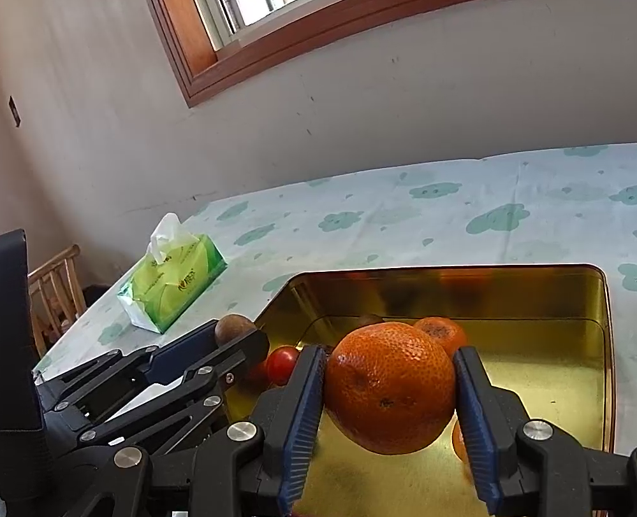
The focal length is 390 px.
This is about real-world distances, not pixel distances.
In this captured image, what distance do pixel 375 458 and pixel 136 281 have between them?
0.37 metres

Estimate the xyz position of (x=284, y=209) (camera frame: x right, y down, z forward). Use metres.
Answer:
(-0.054, -0.077, 0.616)

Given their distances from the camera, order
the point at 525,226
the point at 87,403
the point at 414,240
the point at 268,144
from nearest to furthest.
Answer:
the point at 87,403 < the point at 525,226 < the point at 414,240 < the point at 268,144

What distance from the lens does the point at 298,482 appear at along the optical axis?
0.243 ft

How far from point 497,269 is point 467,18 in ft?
1.51

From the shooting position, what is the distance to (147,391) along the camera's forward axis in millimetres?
329

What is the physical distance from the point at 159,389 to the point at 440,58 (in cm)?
59.2

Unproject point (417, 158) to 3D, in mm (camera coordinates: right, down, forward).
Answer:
(176, -182, 677)

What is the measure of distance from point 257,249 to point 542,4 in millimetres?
538

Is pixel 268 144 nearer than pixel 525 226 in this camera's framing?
No

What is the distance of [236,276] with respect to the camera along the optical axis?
48.9 centimetres

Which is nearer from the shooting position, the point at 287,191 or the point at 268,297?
the point at 268,297

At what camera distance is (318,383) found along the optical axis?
105 millimetres

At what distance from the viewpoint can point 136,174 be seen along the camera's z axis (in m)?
1.27

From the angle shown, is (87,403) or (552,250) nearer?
(87,403)

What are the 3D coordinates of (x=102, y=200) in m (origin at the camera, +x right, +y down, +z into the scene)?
(-0.996, -0.257, 1.589)

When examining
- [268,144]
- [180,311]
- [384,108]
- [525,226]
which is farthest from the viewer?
[268,144]

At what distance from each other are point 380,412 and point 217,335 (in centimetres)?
13.6

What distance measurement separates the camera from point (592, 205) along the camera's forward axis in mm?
310

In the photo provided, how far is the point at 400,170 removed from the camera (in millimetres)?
558

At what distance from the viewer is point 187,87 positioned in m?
0.88

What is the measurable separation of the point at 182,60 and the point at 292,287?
78.7cm

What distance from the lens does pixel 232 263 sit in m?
0.53
